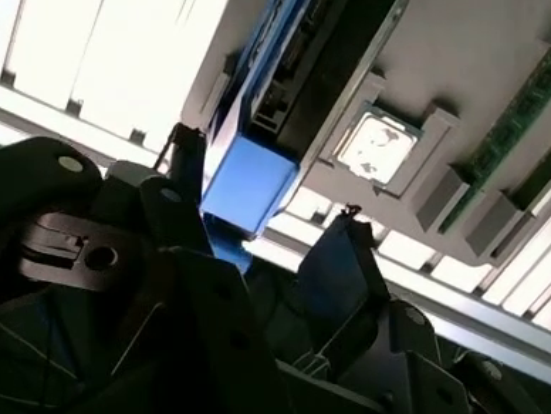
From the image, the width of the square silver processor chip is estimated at 0.033 meters.
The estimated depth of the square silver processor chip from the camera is 0.298 meters.
